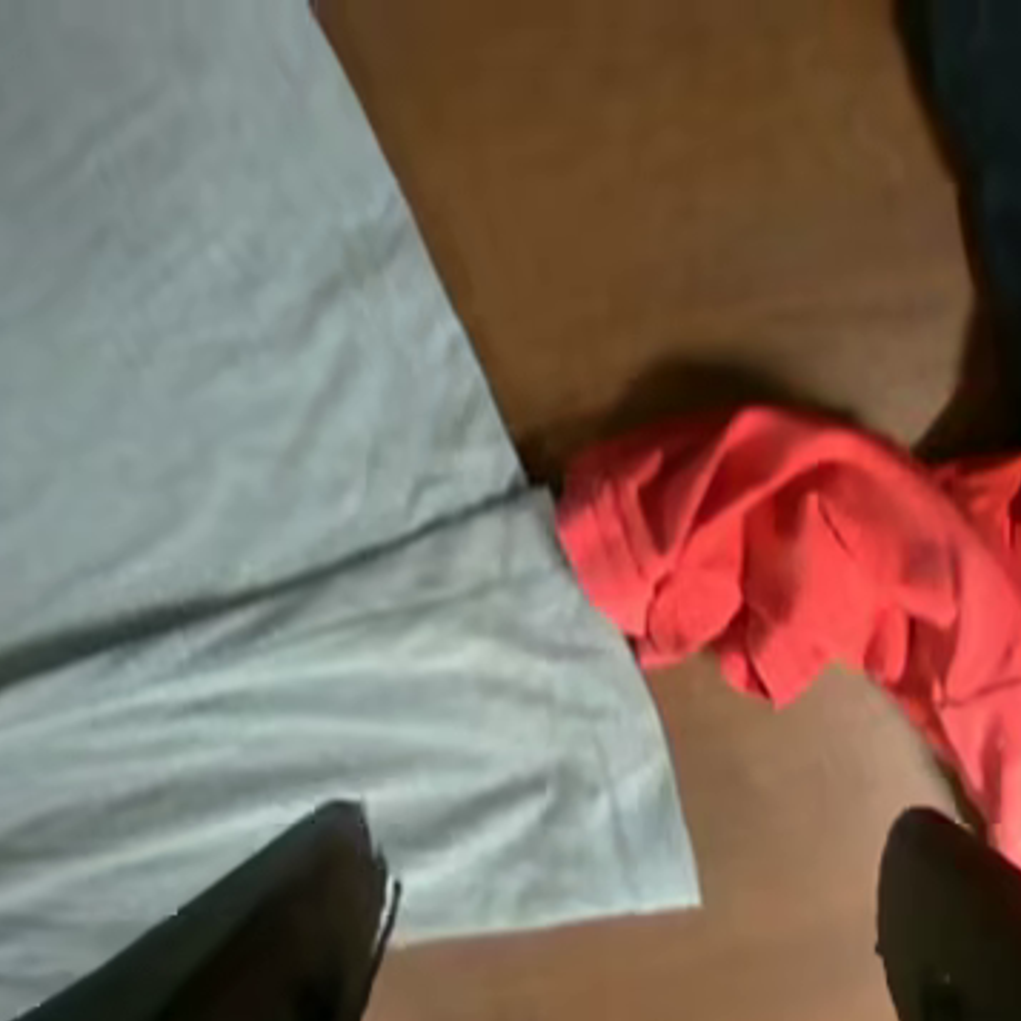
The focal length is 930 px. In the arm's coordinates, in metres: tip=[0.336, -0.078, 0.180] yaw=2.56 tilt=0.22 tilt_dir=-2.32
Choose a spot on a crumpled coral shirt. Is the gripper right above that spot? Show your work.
Crumpled coral shirt: at (833, 573)
Where the gripper would land: (608, 509)
Error right in the image ≈ 0.061 m
Error up in the image ≈ -0.015 m
Image right, in the arm's axes = (cos(yaw), sin(yaw)) = (cos(2.56), sin(2.56)) = (-0.836, 0.549)
Image up, in the arm's axes = (-sin(yaw), cos(yaw)) = (-0.549, -0.836)
Move = error right * image right + error up * image up = 0.061 * (-0.836, 0.549) + (-0.015) * (-0.549, -0.836) = (-0.043, 0.046) m
Target = tip + move = (0.336, -0.078) + (-0.043, 0.046) = (0.293, -0.032) m
Distance to move = sqrt((-0.043)^2 + 0.046^2) = 0.063 m
Lined up (within 0.02 m)? 0.063 >= 0.02, so no
